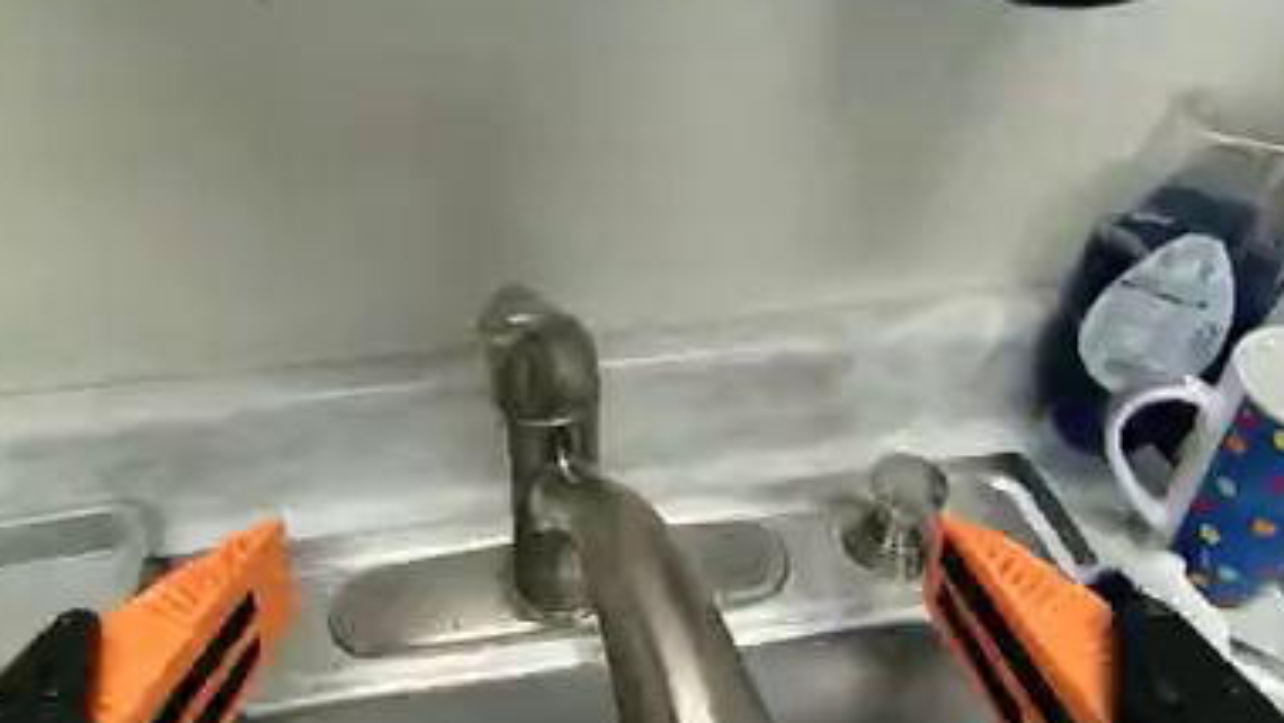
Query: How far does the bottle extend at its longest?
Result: 206 mm
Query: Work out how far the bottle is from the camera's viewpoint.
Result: 403 mm
